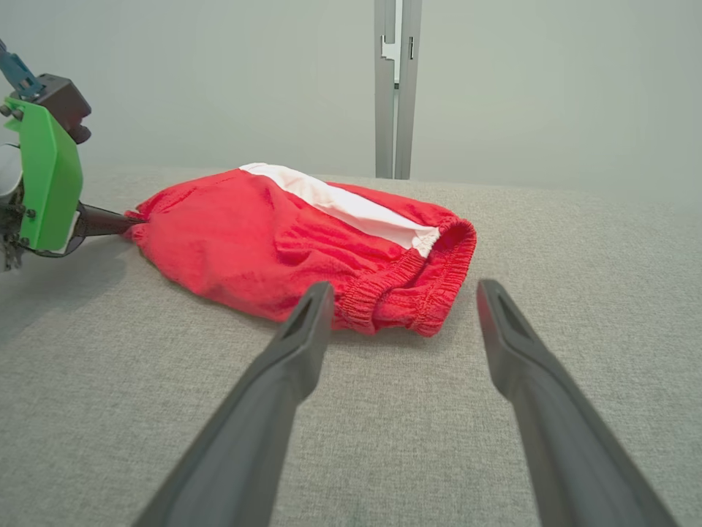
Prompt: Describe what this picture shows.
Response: A red garment with a white stripe lies on a grey textured surface, held at its left end by a robot gripper with a green part, while two grey gripper fingers reach in from the bottom.

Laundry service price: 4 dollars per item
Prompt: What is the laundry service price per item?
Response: The laundry service price is 4 dollars per item.

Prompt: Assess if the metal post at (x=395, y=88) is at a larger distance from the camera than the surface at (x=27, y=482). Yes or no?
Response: Yes.

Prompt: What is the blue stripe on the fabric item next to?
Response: The stripe is white, not blue.

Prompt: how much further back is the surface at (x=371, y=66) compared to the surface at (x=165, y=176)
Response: Approximately 0.188 meters.

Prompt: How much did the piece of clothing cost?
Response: The photo can't show that.

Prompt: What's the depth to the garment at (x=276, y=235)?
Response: Approximately 0.278 meters.

